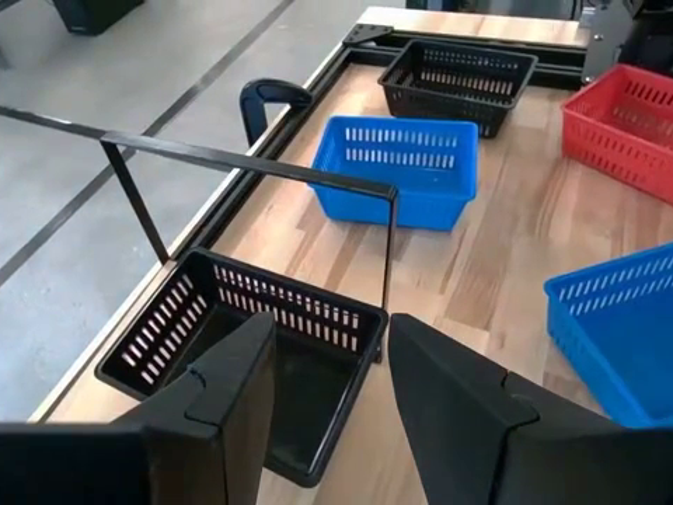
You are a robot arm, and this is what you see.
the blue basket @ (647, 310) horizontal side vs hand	right
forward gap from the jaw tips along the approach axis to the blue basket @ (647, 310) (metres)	0.232
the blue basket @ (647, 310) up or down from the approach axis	down
